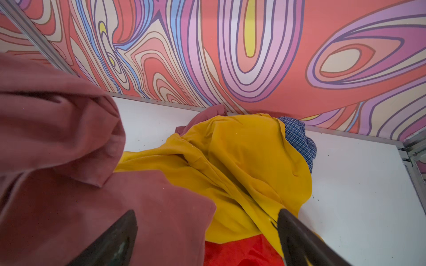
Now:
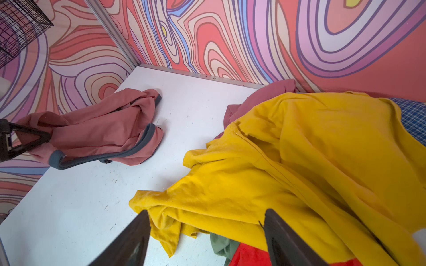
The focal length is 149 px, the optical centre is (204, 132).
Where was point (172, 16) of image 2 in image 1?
[118, 50]
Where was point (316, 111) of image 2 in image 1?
[234, 129]
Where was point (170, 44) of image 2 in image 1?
[119, 72]
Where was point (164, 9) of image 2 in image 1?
[110, 43]
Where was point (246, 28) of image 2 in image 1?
[184, 64]
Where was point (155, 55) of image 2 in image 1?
[104, 82]
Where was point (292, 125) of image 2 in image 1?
[215, 141]
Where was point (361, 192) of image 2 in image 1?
[254, 183]
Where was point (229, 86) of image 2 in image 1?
[177, 110]
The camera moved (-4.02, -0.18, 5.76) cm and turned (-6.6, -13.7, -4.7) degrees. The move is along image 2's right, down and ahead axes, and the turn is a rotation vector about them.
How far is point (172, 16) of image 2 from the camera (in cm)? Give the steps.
In image 1: (118, 50)
Lens distortion: small, but non-square pixels can throw off triangulation
Estimated depth ≈ 45.5 cm
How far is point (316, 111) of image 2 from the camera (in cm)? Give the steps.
In image 1: (234, 129)
Lens distortion: small
Corrected for the turn = (234, 129) rotated by (6.6, 13.7, 4.7) degrees = (275, 115)
Shift in x = 275 - 316 = -41 px
Pixels from centre = 275 - 204 = 71 px
Depth = (focal length * move right - pixels from centre * move ahead) / shift = (149 * (-4.02) - 71 * 5.76) / (-41) = (-598.98 - 408.96) / (-41) = -1007.94 / (-41) = 24.6 cm
